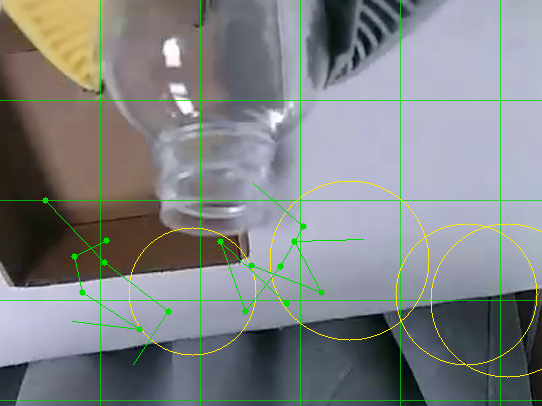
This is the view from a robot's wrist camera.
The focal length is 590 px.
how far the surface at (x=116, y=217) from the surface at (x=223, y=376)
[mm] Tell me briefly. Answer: My estimate is 151 mm.
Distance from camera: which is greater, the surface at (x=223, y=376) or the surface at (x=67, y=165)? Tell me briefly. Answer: It would be the surface at (x=223, y=376).
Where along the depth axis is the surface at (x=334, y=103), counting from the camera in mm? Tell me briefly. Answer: About 353 mm.
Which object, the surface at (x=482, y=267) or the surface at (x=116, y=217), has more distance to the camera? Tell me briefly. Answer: The surface at (x=482, y=267) is further away.
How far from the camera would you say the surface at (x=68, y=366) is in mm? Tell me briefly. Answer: The camera is 484 mm from the surface at (x=68, y=366).
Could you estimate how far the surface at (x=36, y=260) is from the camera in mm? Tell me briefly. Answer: About 367 mm from the camera.
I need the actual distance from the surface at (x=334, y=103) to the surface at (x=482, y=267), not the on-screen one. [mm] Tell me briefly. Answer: About 188 mm apart.
